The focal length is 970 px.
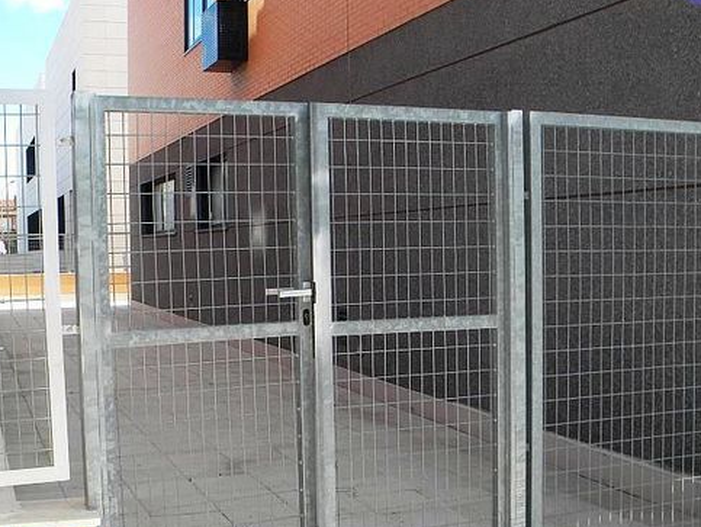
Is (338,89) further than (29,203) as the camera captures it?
Yes

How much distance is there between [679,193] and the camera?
6.10m

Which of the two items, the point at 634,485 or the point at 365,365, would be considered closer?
the point at 634,485

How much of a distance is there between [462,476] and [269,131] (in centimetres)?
710

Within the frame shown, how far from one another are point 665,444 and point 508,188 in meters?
2.66

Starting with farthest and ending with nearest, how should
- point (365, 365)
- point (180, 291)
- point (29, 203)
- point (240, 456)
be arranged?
point (180, 291), point (365, 365), point (240, 456), point (29, 203)

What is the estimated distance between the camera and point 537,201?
440 cm

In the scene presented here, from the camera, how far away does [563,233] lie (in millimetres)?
7285

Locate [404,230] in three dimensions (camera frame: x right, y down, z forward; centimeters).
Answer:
(55, -34, 999)

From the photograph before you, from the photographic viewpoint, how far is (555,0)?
741 centimetres

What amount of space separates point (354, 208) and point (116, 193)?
717 cm

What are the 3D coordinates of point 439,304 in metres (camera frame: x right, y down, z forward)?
(0.81, 0.38, 8.95)

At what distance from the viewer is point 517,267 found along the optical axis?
4.38 metres

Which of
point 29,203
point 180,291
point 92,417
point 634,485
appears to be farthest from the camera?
point 180,291

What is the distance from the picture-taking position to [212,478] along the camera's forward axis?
7.08m

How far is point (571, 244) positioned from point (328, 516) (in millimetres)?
3681

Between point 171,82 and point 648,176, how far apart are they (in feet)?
52.7

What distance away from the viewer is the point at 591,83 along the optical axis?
22.8 feet

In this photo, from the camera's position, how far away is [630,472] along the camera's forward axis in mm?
6202

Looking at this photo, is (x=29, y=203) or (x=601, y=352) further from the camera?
(x=601, y=352)

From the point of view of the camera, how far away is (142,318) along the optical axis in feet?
16.8

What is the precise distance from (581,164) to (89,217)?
4332 mm

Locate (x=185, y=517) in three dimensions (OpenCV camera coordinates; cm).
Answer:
(-105, 160, 607)
